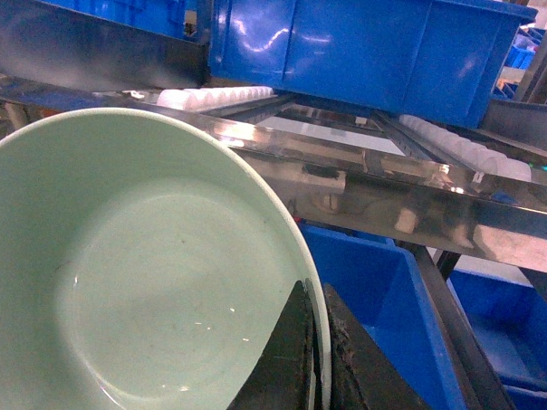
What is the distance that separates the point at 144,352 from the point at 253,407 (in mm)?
83

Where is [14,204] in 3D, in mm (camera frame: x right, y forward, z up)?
(-80, 114, 0)

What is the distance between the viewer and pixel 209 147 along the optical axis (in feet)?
0.270

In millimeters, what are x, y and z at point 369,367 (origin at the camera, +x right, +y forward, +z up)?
(18, 68, -31)

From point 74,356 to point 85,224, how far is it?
4.7 cm

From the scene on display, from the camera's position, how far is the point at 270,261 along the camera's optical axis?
0.359ft

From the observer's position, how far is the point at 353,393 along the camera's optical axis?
0.210ft

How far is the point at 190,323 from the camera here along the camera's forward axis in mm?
127

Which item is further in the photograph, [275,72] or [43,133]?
[275,72]

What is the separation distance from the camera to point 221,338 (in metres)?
0.123

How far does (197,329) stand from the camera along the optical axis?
12.6cm

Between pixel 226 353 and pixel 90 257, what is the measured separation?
0.197 ft

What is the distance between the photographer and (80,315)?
132 mm

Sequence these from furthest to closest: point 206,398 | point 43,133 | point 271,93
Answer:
1. point 271,93
2. point 206,398
3. point 43,133

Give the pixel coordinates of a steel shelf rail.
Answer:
[363,190]

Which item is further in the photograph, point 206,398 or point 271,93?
point 271,93

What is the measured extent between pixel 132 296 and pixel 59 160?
53 mm

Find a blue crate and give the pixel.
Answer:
[363, 45]

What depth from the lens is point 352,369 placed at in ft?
0.220

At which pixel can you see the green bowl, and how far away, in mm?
[138,276], 130 mm
